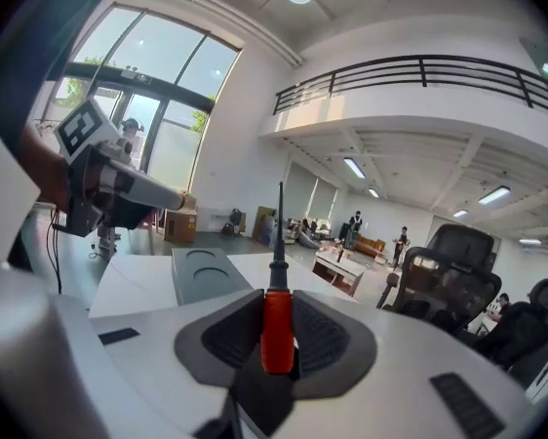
**Is the distance from the camera to the spot at pixel 316,279 smaller than the distance from the camera to the red-handled screwdriver located at 277,342?
A) No
B) Yes**
A

**Find the depth of the spot at pixel 372,214.
A) 2.34 metres
B) 1.07 metres
C) 5.12 metres**
C

**Would the spot at pixel 284,338 be farther from the viewpoint than the spot at pixel 413,223?
A) No
B) Yes**
A

**Tell me the distance from the camera to the spot at pixel 305,235.
A) 1.21 metres
B) 0.59 metres
C) 5.16 metres
D) 2.50 metres**
C

